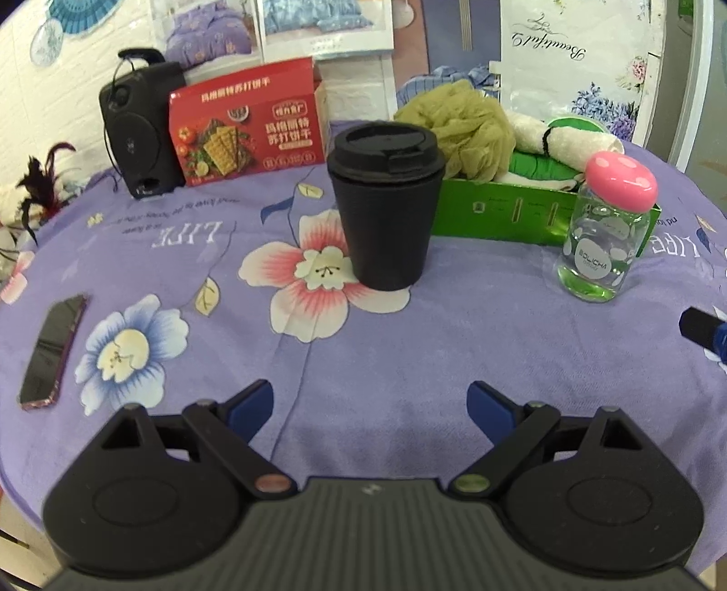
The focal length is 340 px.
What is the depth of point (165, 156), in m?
0.42
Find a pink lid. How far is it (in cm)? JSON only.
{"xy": [622, 182], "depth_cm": 18.7}
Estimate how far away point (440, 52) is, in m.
0.41
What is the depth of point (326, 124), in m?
0.47
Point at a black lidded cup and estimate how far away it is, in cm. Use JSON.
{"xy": [386, 205], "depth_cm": 21.7}
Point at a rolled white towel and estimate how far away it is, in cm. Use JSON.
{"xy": [564, 137], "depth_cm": 27.2}
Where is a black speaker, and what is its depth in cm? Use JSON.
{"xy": [136, 127], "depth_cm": 37.2}
